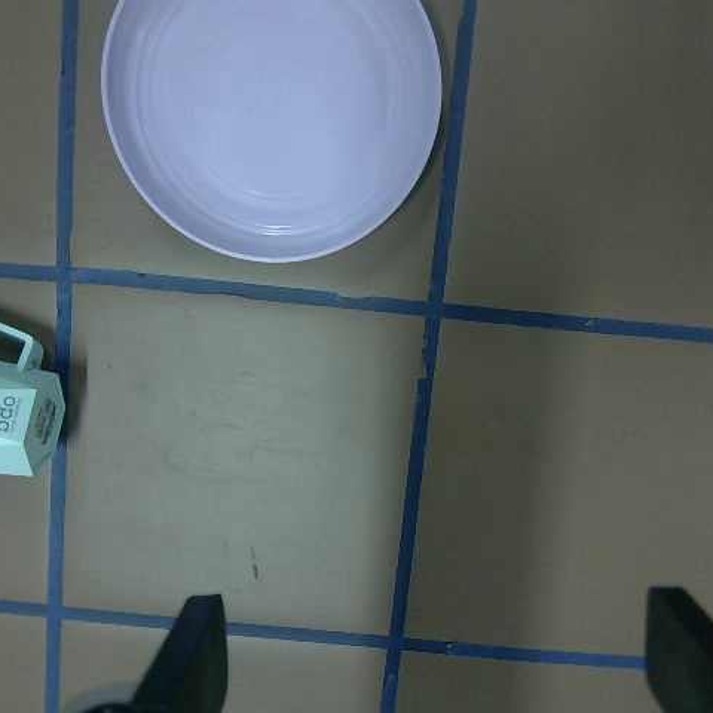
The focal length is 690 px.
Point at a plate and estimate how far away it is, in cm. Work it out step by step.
Position in the image: (274, 122)
Endpoints: (109, 130), (435, 130)
Apparent size = 435 - 109 = 326 px
True size ≈ 19.5 cm
Distance from the camera = focal length · true size / apparent size = 690 · 19.5 / 326 = 41.3 cm
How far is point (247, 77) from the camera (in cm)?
42.3
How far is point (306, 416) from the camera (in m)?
0.465
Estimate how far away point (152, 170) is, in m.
0.422
